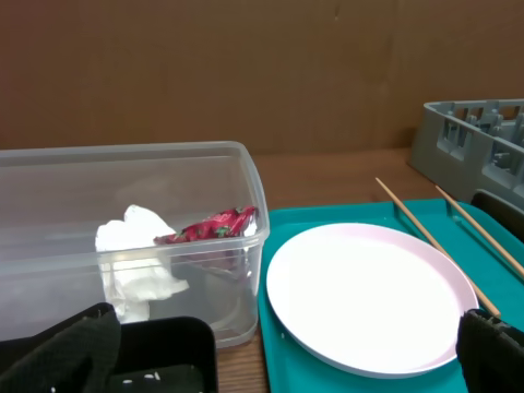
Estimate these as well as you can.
[request] Tell me the sideways offset of the white tissue at [140, 282] relative to the end effector. Round it.
[reply] 10 cm to the left
[request] Should the hand be moved left or right to match up with the white plate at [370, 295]?
[reply] right
[request] fingertips to the white tissue at [140, 282], forward component along the gripper's axis only? Round it.
[reply] approx. 12 cm
[request] How much more forward travel do the fingers need to be level with the white plate? Round it.
[reply] approx. 19 cm
